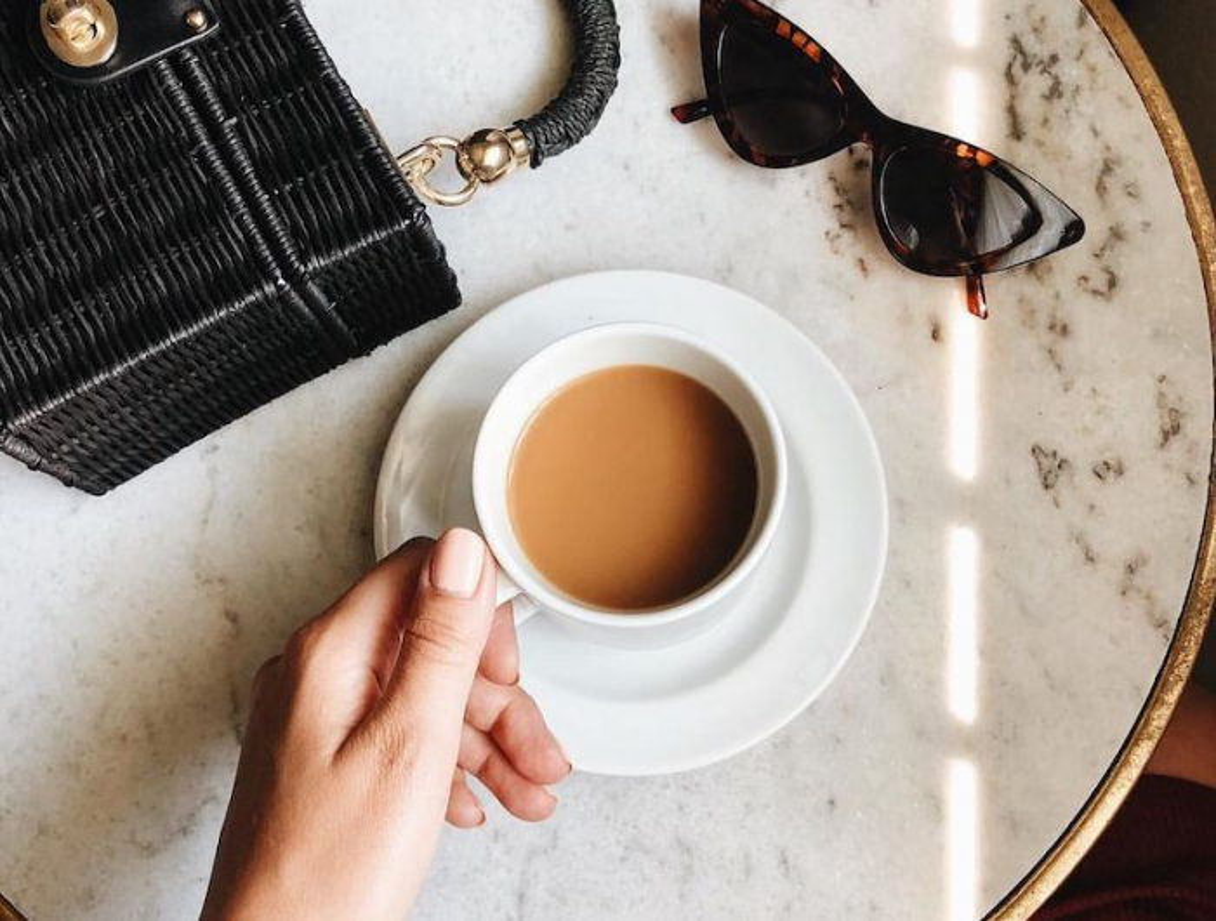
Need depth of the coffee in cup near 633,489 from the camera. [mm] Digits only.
490
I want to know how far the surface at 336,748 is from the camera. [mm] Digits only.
426
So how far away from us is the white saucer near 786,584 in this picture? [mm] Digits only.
488
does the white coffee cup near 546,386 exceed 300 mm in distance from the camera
yes
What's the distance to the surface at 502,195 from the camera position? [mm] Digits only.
529
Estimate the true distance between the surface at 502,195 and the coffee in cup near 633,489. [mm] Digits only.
109
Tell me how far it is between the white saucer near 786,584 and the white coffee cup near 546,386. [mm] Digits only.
92
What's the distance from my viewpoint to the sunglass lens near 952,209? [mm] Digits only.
521
